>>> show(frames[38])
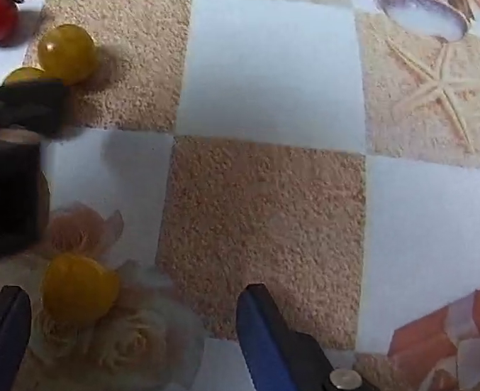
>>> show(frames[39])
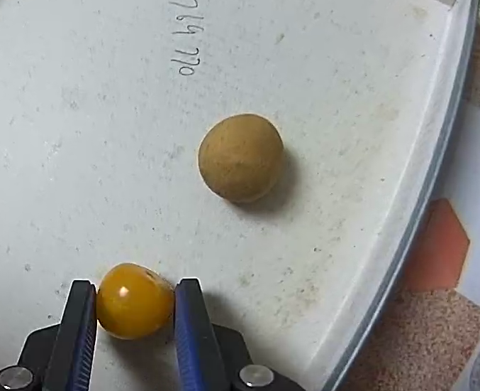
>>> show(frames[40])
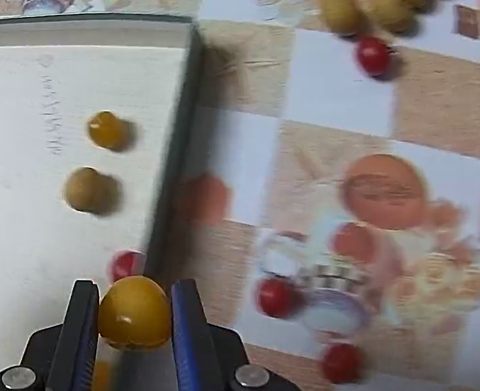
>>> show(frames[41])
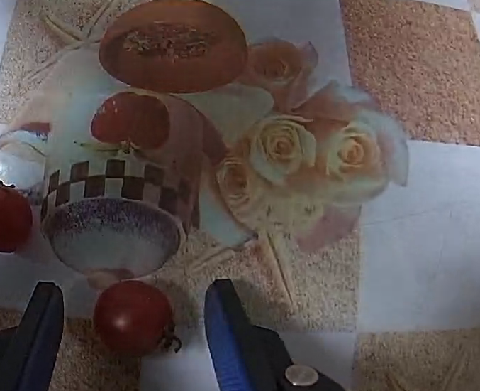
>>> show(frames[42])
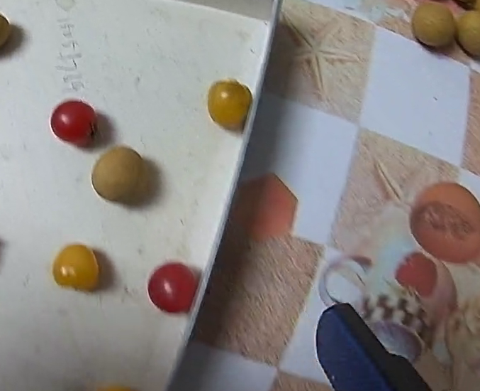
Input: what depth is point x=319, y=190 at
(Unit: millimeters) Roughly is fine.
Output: 216
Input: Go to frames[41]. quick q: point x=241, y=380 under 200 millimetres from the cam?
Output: yes
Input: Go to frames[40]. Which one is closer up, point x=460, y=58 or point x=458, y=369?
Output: point x=458, y=369
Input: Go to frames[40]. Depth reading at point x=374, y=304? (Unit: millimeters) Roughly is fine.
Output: 228
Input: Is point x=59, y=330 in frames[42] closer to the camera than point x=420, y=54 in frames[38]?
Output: no
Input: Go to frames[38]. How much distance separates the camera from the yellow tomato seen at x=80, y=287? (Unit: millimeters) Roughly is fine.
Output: 115
